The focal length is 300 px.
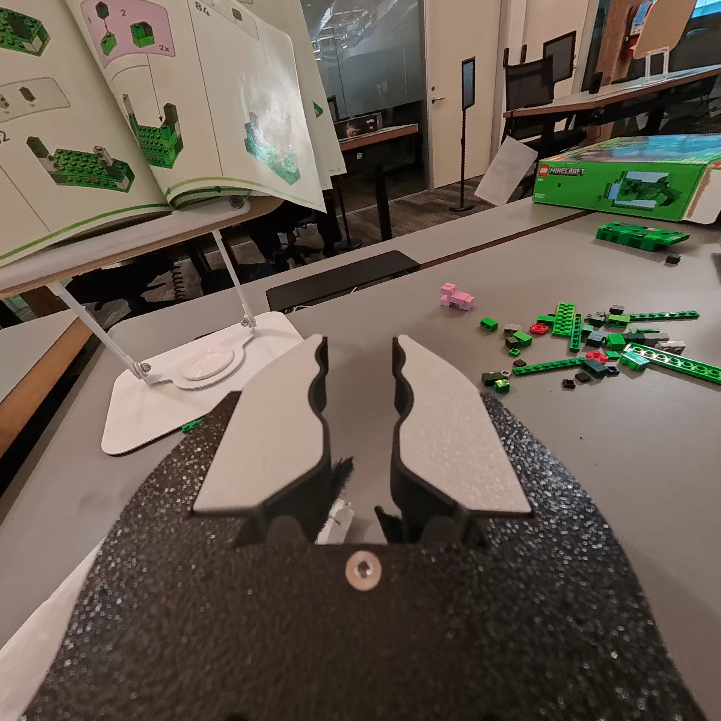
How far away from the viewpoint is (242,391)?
9.3 centimetres

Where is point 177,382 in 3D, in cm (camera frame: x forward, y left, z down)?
(34.8, 21.1, 2.5)

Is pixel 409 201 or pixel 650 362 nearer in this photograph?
pixel 650 362

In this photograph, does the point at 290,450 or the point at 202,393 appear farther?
the point at 202,393

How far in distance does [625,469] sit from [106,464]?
1.369 feet

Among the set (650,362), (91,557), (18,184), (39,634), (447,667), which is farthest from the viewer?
(650,362)

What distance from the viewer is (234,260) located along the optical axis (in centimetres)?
188.4

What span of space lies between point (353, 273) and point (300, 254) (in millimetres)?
2058

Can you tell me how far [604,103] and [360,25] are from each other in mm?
2510

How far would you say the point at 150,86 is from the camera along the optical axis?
209mm

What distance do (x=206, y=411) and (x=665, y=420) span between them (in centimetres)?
38.8

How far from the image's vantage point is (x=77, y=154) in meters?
0.217

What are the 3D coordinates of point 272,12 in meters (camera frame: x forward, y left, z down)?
(0.278, 0.081, -0.319)

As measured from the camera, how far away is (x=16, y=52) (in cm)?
19.9

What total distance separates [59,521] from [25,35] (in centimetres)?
34.7

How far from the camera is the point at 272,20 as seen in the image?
279 mm

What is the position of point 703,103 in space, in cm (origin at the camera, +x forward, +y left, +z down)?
(350.5, -397.1, -298.3)

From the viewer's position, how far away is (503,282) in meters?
0.411

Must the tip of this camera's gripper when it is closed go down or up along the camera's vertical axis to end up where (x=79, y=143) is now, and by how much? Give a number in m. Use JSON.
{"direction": "up", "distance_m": 0.147}

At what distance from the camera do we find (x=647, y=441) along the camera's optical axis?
209 mm

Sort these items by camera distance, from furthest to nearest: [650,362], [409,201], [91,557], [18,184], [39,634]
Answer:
[409,201]
[650,362]
[18,184]
[91,557]
[39,634]

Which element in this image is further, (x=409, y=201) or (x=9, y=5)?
(x=409, y=201)

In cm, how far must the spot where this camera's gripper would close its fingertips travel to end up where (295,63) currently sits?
32.3

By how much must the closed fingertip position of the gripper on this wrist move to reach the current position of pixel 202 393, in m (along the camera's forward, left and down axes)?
(0.188, 0.174, 0.046)

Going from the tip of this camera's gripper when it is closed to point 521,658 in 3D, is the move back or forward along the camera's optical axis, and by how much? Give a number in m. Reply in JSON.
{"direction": "back", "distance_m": 0.103}

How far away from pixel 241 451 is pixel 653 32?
3.051 m

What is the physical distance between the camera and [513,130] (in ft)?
8.002
